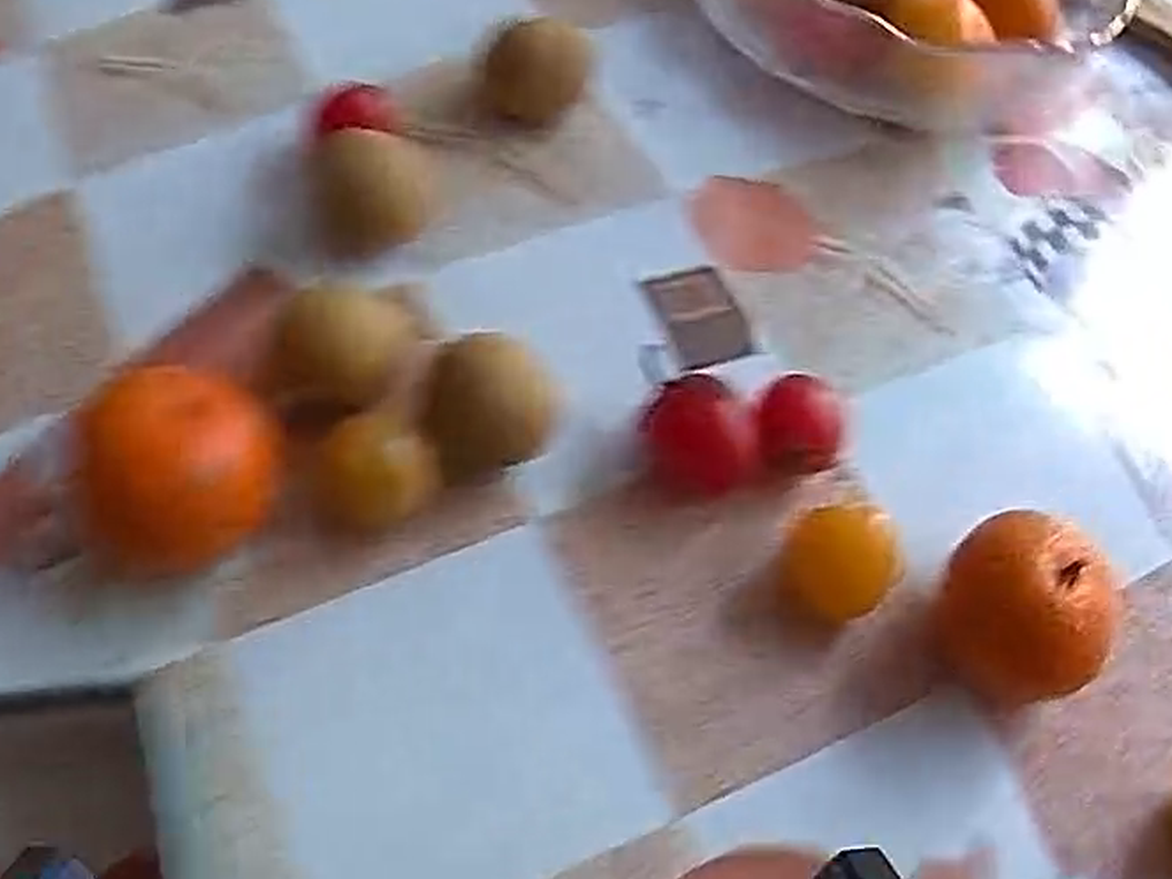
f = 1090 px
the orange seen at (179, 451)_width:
4 cm
